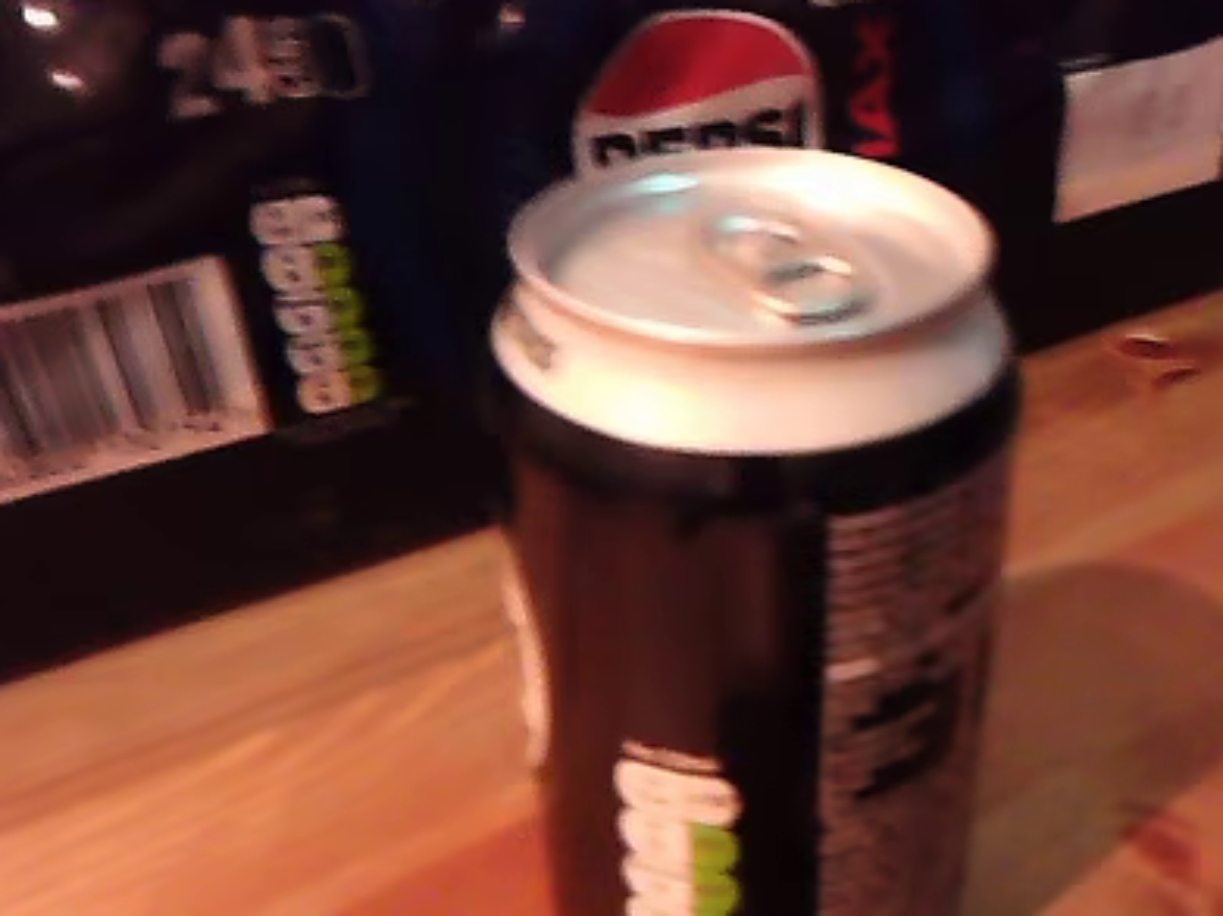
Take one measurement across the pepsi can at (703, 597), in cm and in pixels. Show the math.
True size ≈ 6.0 cm
Opposite edges: (511, 609), (998, 580)
Size in pixels = √((998 − 511)² + (609 − 580)²) = 488 px
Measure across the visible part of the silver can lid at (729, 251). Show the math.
True size ≈ 5.4 cm
Opposite edges: (511, 251), (993, 251)
Size in pixels = 993 − 511 = 482 px
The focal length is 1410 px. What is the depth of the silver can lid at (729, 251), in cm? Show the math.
Distance = focal length × true size / size in pixels = 1410 × 5.4 / 482 = 15.8 cm
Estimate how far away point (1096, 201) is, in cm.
36.9
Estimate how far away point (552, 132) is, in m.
0.277
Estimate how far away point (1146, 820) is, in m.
0.250
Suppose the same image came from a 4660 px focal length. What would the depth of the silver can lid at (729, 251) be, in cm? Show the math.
Distance = focal length × true size / size in pixels = 4660 × 5.4 / 482 = 52.2 cm
